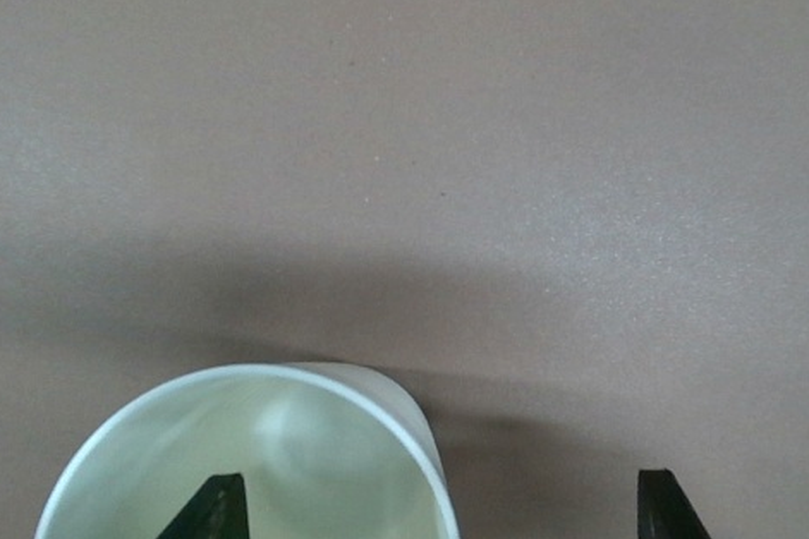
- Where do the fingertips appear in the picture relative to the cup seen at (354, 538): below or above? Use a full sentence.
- In the picture, the fingertips are above the cup seen at (354, 538).
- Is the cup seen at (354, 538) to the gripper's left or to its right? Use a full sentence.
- For alignment with the cup seen at (354, 538), the direction of travel is left.
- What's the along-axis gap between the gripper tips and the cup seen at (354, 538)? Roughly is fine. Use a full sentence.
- Moving straight along its axis, the tool tip reaches the level of the cup seen at (354, 538) after 2 centimetres.
